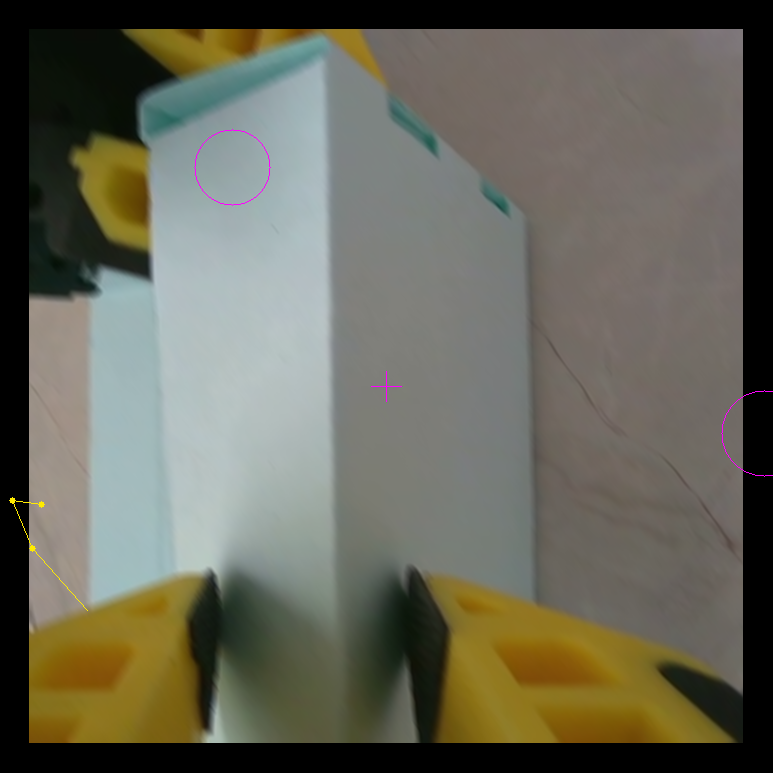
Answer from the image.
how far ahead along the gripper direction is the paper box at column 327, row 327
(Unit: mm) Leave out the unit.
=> 6
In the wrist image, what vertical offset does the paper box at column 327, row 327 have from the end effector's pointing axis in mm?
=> 45 up
